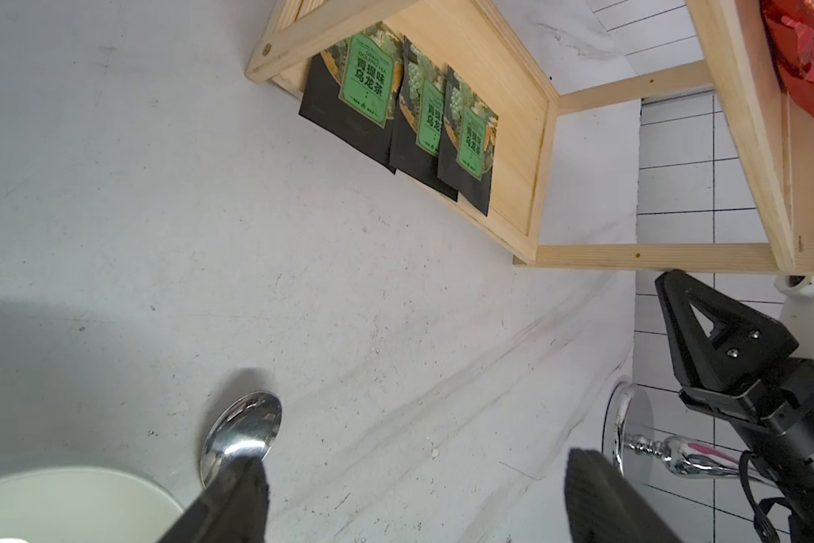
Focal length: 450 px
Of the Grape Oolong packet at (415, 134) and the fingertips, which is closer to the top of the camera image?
the Grape Oolong packet at (415, 134)
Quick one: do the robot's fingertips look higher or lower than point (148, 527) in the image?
higher
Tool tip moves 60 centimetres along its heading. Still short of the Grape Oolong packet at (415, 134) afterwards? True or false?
false
